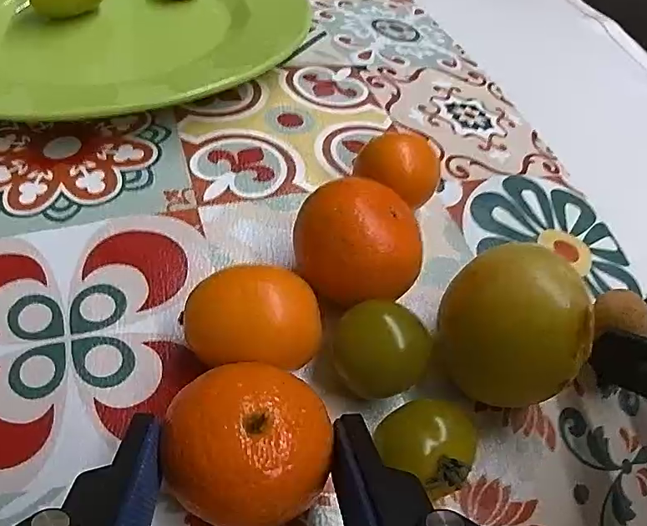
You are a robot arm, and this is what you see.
The green plate at pixel (111,64) sits deeper in the scene than the spot at pixel (125,392), by 3.3 inches.
The range from the camera to the large yellow-green pear at pixel (516,325) is 5.1 inches.
Along the camera's viewing axis, the spot at pixel (568,131) is 11.0 inches out.
Measured from the camera, the farther of the spot at pixel (93,435) and the spot at pixel (528,157) is the spot at pixel (528,157).
The spot at pixel (564,270) lies at roughly 5.4 inches from the camera.
In the real scene, the large yellow-green pear at pixel (516,325) and the spot at pixel (125,392) are separated by 4.3 inches, point to point.
Looking through the camera, the spot at pixel (0,67) is about 8.1 inches away.
The spot at pixel (471,133) appears at a camera distance of 9.7 inches.
